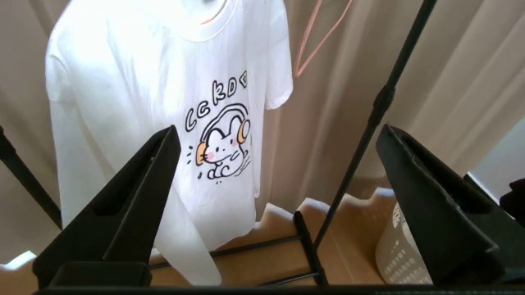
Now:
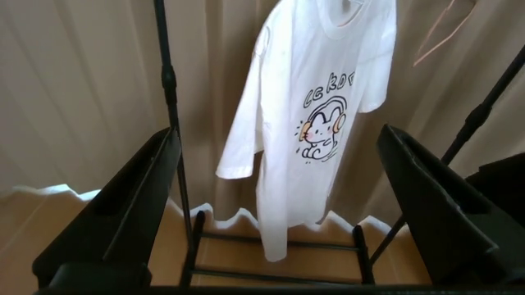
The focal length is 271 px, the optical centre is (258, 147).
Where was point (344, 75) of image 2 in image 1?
[232, 79]
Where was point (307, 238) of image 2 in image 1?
[251, 239]
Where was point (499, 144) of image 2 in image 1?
[408, 111]
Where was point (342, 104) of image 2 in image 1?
[241, 111]
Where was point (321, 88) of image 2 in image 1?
[205, 103]
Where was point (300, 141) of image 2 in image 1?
[199, 165]
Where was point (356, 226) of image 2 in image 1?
[295, 213]
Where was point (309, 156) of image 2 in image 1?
[217, 175]
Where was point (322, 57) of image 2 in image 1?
[192, 67]
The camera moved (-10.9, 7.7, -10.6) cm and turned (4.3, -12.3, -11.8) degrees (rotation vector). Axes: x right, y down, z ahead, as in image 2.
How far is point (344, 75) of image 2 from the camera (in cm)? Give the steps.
Same point in image 1: (232, 79)
Lens distortion: small
With the camera's turn undone = (232, 79) rotated by (-4.3, 12.3, 11.8) degrees = (302, 102)
Disparity in x = 302 − 344 = -42 px
Pixels from centre = 302 − 258 = 44 px
Depth = (focal length × move right − pixels from centre × move ahead) / disparity = (271 × (-10.9) − 44 × (-10.6)) / (-42) = (-2953.9 − (-466.4)) / (-42) = -2487.5 / (-42) = 59.2 cm
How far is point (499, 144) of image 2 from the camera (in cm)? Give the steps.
Same point in image 1: (408, 111)
Lens distortion: too large to triangulate
Estimated depth ≈ 90.8 cm
